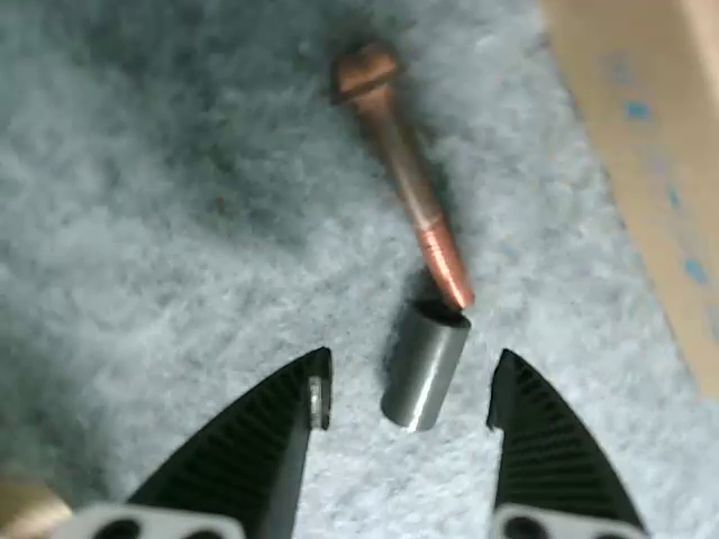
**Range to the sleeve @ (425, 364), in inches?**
~5.7 inches

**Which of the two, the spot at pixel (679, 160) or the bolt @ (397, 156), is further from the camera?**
The bolt @ (397, 156)

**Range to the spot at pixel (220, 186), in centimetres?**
~13.4 centimetres

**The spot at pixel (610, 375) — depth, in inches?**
~6.7 inches

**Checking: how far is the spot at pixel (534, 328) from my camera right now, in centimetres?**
~16.0 centimetres

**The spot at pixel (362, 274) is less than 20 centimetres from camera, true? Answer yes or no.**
Yes

